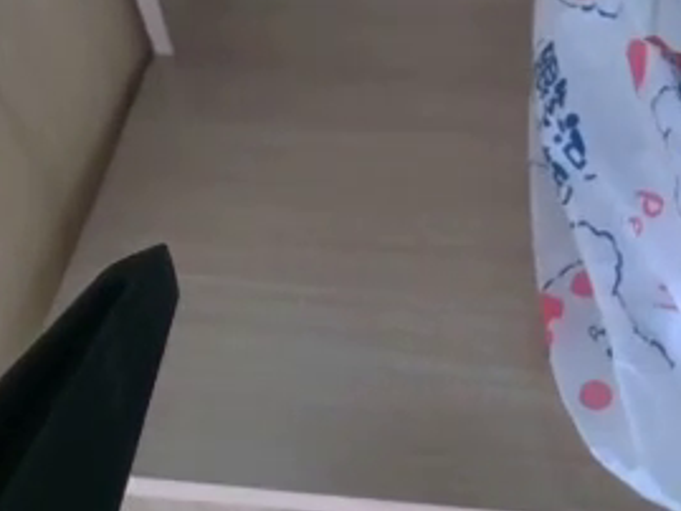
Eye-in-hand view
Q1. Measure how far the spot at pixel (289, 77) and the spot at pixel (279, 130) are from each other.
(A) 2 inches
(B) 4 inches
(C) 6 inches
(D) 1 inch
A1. A

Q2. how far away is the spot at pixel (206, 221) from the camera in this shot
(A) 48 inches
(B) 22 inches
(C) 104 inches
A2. B

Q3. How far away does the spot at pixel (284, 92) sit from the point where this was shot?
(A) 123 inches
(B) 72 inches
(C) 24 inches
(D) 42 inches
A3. C

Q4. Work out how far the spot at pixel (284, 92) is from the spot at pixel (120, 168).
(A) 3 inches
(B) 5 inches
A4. B

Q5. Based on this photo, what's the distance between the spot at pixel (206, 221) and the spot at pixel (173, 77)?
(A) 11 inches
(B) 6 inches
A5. B

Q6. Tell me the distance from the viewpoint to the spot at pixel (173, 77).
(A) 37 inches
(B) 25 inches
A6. B

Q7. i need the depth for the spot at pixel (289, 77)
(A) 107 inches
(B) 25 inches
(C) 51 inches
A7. B

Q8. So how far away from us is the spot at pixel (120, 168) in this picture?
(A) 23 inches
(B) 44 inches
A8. A

